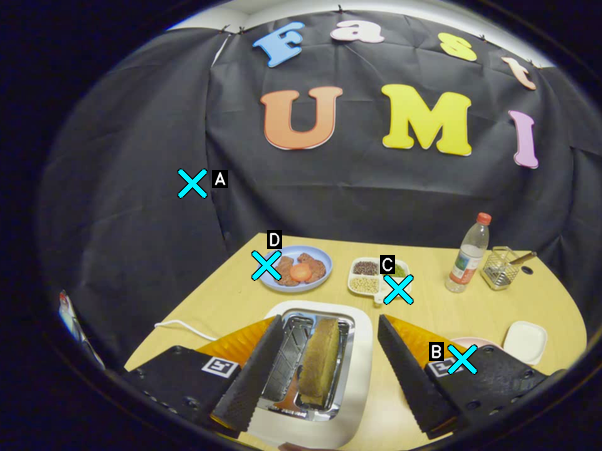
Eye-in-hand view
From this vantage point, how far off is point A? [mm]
728 mm
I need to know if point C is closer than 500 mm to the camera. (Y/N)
Y
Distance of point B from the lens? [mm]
47 mm
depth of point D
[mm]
548 mm
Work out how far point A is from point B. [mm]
901 mm
